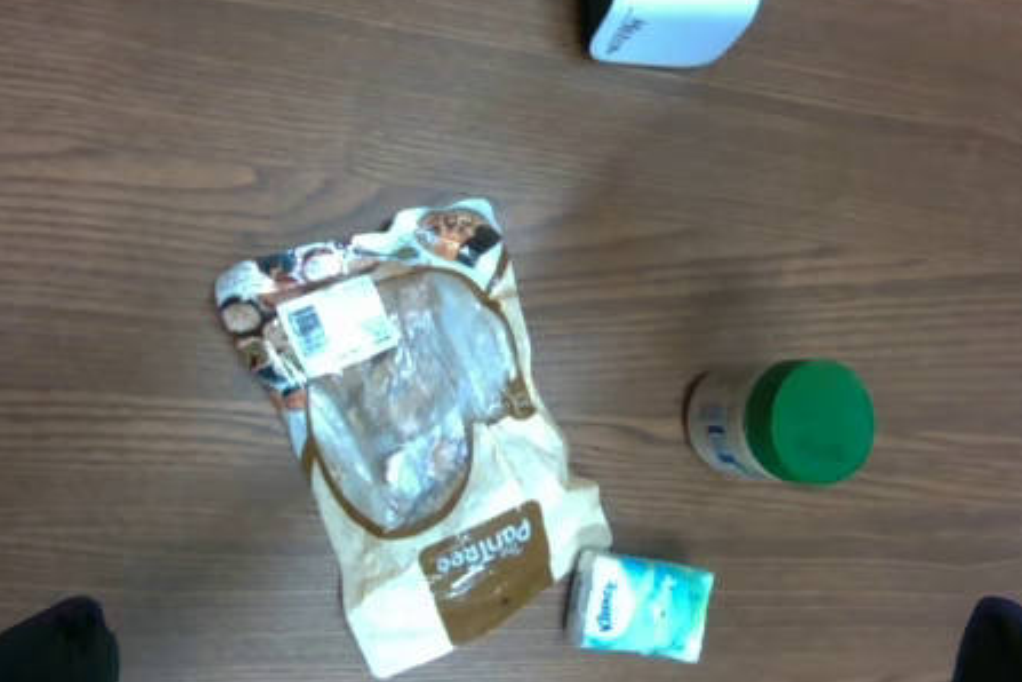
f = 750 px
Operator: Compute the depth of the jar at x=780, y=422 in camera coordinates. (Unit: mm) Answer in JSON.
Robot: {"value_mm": 374}
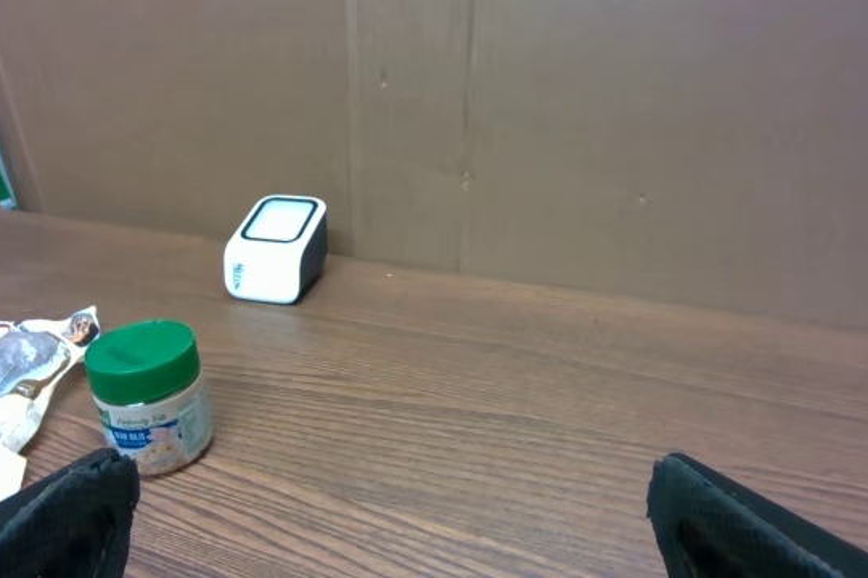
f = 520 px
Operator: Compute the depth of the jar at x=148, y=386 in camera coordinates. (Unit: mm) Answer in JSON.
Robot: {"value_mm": 310}
